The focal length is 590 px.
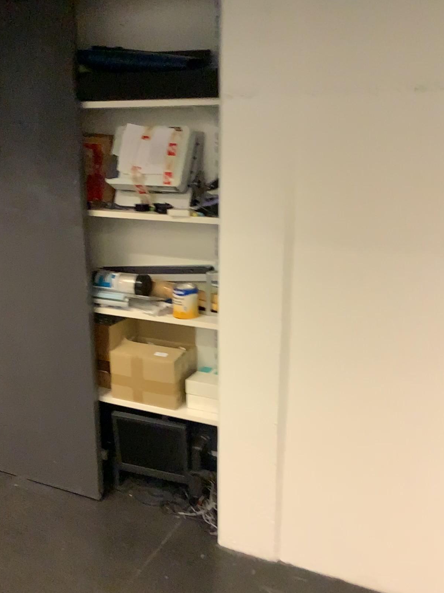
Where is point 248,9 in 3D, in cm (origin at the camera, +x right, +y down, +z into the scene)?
(8, -85, 176)

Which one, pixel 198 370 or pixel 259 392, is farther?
pixel 198 370

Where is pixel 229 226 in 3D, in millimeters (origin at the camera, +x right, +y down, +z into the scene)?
(24, -233, 1943)

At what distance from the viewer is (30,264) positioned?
241 centimetres

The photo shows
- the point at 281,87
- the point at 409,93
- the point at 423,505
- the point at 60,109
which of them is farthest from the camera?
the point at 60,109

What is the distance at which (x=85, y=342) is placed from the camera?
242 cm

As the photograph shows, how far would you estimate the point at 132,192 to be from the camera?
2.25m

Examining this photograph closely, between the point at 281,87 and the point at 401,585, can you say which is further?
the point at 401,585

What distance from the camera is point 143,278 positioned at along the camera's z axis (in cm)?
251

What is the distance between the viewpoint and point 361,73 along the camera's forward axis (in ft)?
5.54

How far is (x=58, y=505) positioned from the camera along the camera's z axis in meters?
2.55

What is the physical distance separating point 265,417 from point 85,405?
0.84 metres

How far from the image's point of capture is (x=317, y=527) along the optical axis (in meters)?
2.11

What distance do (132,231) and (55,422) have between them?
908 mm

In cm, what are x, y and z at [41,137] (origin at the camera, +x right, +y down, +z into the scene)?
(-69, -61, 224)

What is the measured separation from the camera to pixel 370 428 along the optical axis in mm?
1936

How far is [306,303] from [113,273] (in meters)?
1.02

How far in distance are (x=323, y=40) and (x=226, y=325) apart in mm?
940

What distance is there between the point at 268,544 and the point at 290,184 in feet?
4.34

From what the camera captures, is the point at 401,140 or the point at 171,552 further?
the point at 171,552

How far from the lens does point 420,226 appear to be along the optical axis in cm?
172

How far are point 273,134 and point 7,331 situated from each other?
1.47 meters

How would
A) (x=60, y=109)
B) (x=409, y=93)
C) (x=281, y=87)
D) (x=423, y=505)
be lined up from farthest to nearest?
(x=60, y=109)
(x=423, y=505)
(x=281, y=87)
(x=409, y=93)
